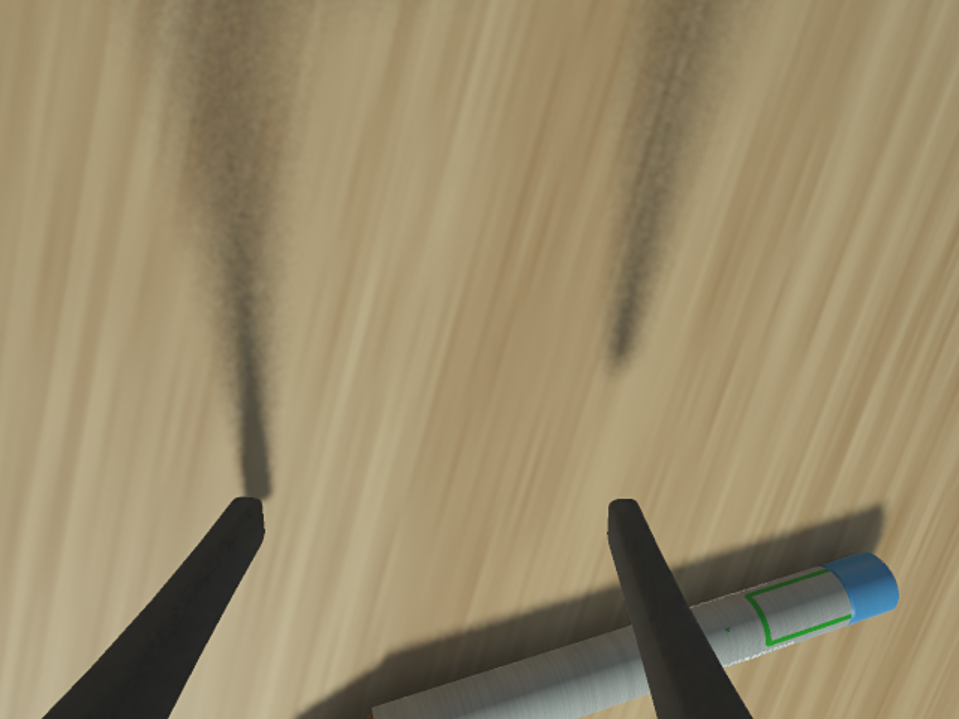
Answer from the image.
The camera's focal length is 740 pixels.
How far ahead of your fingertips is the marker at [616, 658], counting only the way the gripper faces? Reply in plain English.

In the pointing direction, the distance still to close between the jaws and the marker at [616, 658] is 1.5 cm.

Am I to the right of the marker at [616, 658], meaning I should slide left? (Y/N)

N

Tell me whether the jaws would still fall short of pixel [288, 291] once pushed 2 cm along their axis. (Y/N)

N

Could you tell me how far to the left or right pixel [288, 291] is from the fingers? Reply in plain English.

The left/right gap between the gripper fingers and pixel [288, 291] measures 2.6 cm left.

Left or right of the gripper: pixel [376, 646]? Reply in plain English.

Pixel [376, 646] is positioned to the gripper's left.

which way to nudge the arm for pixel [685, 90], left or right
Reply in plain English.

To reach pixel [685, 90], the hand has to go right.

